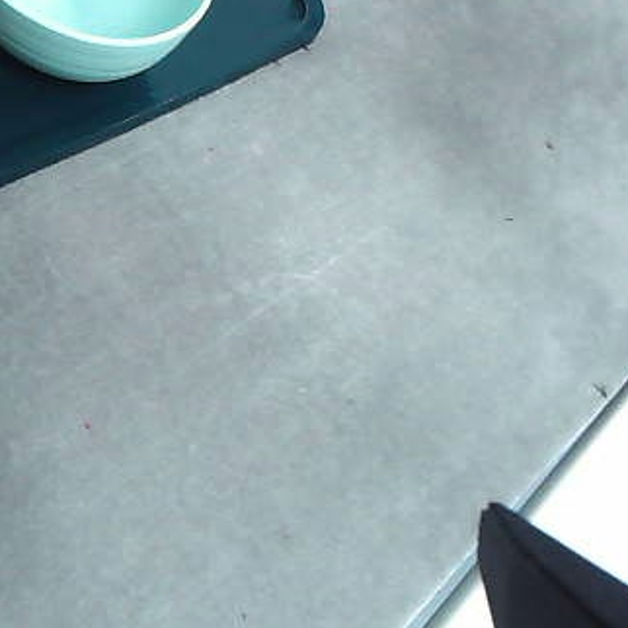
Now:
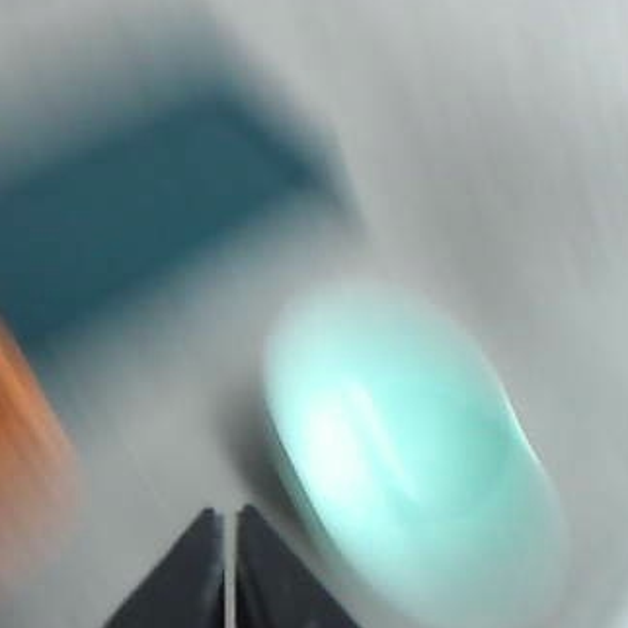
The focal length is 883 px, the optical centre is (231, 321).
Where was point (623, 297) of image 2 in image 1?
[583, 164]
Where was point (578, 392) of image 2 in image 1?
[527, 260]
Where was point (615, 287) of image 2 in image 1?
[577, 152]
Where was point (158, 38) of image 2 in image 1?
out of view
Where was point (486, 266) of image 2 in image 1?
[452, 113]
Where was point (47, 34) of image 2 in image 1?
out of view
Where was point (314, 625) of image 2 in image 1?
on the gripper
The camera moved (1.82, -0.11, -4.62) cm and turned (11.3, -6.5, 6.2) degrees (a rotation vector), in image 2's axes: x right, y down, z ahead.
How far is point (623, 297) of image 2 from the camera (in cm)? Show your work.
Match in image 1: (583, 164)
Lens distortion: small
Corrected for the turn = (583, 164) rotated by (-11.3, 6.5, -6.2) degrees = (686, 292)
Shift in x = 686 - 623 = 63 px
Pixels from centre = 686 - 231 = 455 px
Depth = (focal length * move right - pixels from centre * move ahead) / shift = (883 * 1.82 - 455 * (-4.62)) / 63 = (1607.06 - (-2102.1)) / 63 = 3709.16 / 63 = 58.9 cm
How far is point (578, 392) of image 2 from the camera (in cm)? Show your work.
Match in image 1: (527, 260)
Lens distortion: small
Corrected for the turn = (527, 260) rotated by (-11.3, 6.5, -6.2) degrees = (645, 397)
Shift in x = 645 - 578 = 67 px
Pixels from centre = 645 - 231 = 414 px
Depth = (focal length * move right - pixels from centre * move ahead) / shift = (883 * 1.82 - 414 * (-4.62)) / 67 = (1607.06 - (-1912.68)) / 67 = 3519.74 / 67 = 52.5 cm
